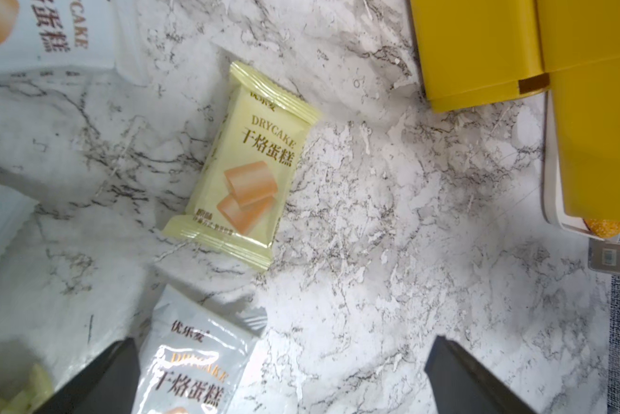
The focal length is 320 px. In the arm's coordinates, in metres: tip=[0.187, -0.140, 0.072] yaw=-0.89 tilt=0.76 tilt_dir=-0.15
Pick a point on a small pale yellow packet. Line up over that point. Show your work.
Small pale yellow packet: pixel (245, 166)
Going straight down, the gripper lands at: (199, 293)
Gap right in the picture ≈ 0.015 m
Gap up in the picture ≈ 0.055 m
Picture right, in the arm's axes = (cos(yaw), sin(yaw)) = (cos(-0.89), sin(-0.89)) = (0.629, -0.777)
Picture up, in the arm's axes = (-sin(yaw), cos(yaw)) = (0.777, 0.629)
Move = gap right * picture right + gap up * picture up = 0.015 * (0.629, -0.777) + 0.055 * (0.777, 0.629) = (0.052, 0.023) m
New position = tip + move = (0.187, -0.140) + (0.052, 0.023) = (0.239, -0.117) m
Distance to move = sqrt(0.052^2 + 0.023^2) = 0.057 m
Lined up before moving (within 0.02 m)? 0.057 >= 0.02, so no
